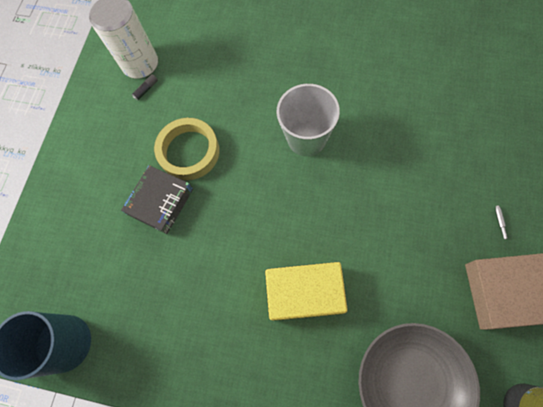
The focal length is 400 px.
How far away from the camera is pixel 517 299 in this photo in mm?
516

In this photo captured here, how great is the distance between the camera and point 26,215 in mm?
643

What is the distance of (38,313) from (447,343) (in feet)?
1.722

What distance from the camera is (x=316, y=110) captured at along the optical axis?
625 millimetres

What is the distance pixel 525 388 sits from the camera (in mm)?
489

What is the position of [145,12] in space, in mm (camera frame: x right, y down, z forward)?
(-235, -357, 757)

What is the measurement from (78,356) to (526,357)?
0.608 metres

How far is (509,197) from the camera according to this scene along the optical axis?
598mm

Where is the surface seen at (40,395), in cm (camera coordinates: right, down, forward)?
(-76.9, 64.0, 133.5)

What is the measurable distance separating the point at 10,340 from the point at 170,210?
10.35 inches

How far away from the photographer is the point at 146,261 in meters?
0.606

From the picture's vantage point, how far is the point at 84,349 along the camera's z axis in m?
0.558

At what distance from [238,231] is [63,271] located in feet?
0.895

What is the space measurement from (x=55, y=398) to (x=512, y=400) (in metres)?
1.378

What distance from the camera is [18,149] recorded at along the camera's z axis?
1.639 meters

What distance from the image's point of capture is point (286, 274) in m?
0.548

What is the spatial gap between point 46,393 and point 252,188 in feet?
3.944

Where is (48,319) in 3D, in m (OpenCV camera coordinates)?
(-0.278, 0.144, 0.501)
